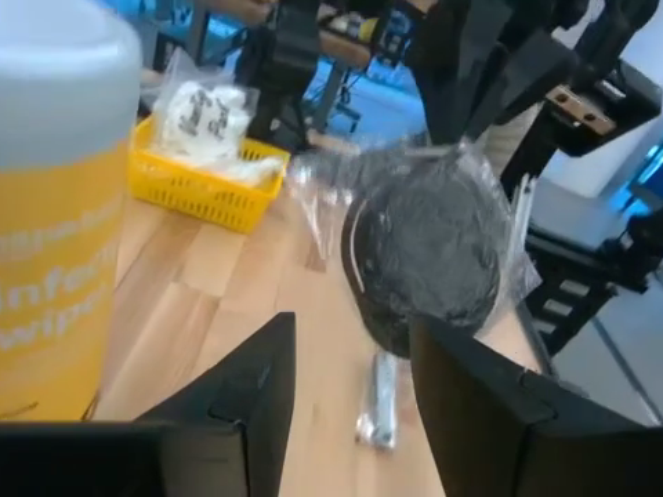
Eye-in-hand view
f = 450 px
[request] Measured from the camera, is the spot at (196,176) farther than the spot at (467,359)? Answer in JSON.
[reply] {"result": true}
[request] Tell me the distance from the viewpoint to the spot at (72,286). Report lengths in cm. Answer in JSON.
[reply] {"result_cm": 15.1}
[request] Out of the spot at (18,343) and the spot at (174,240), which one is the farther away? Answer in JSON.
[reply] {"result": "spot at (174,240)"}
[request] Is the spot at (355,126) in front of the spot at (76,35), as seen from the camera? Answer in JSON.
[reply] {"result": false}
